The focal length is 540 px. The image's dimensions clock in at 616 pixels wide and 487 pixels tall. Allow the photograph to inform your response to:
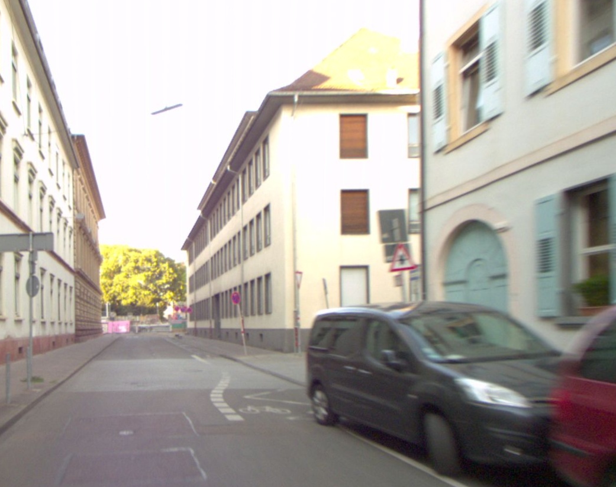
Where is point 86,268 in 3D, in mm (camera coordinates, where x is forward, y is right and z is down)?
(47162, -20479, 1940)

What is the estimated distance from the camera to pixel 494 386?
5796mm

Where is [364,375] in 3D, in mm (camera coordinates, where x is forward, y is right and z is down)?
(7048, 618, 1639)

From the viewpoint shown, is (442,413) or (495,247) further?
(495,247)

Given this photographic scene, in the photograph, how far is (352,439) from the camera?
306 inches

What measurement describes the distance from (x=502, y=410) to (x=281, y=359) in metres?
17.5

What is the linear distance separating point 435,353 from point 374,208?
1972 cm

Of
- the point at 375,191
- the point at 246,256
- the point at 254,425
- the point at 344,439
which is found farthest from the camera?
the point at 246,256

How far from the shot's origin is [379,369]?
7.18 m

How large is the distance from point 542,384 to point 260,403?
6.25m

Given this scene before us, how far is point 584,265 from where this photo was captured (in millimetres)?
10168

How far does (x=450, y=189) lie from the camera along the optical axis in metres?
13.4

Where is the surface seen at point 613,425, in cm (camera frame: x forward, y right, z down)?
(407, 183, 120)

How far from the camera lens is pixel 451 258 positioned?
1352 cm

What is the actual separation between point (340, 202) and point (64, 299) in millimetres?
18053

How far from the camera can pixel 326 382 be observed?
315 inches

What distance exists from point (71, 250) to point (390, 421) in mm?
36241

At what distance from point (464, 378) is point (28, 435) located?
19.9 feet

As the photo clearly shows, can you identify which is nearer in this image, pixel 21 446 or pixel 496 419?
pixel 496 419

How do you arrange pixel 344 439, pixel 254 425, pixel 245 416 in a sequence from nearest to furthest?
pixel 344 439
pixel 254 425
pixel 245 416

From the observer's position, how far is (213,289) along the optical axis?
156 feet

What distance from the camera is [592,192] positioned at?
9952 millimetres
